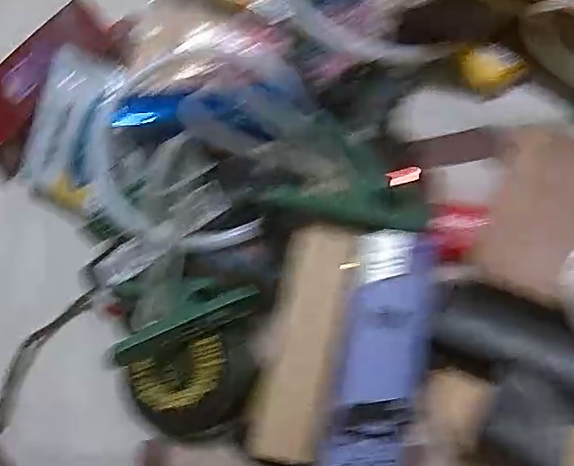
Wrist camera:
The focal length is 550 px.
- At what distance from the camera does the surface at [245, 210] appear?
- It's roughly 17.1 cm from the lens.
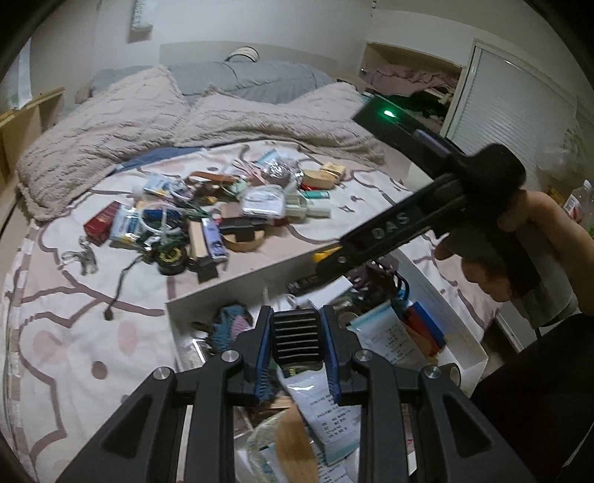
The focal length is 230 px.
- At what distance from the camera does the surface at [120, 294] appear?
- It's roughly 23.3 cm from the lens.
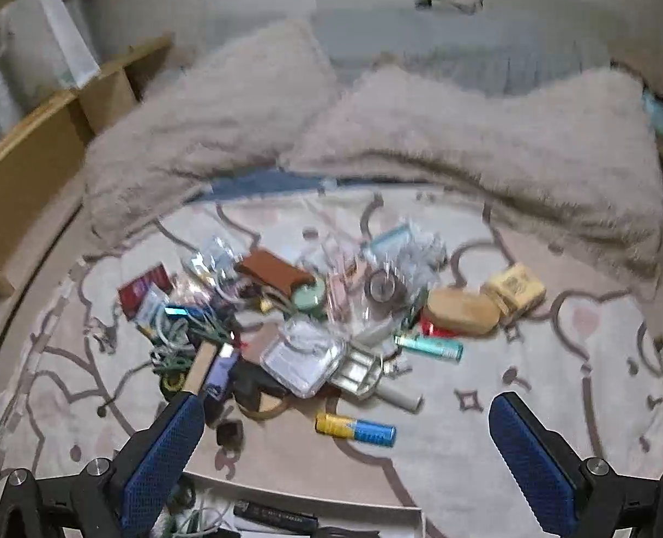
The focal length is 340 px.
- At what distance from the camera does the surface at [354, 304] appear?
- It's roughly 36.0 cm from the lens.
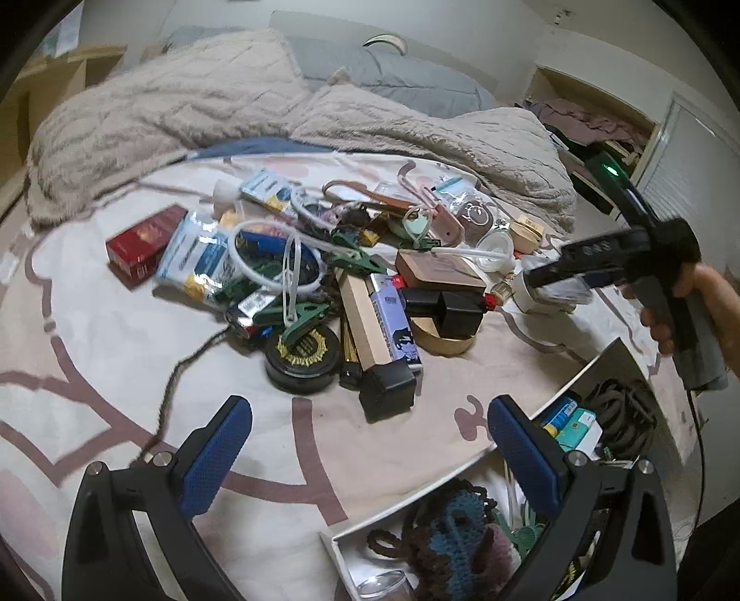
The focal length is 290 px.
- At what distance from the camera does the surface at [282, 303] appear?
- It's roughly 17.7 cm from the lens.
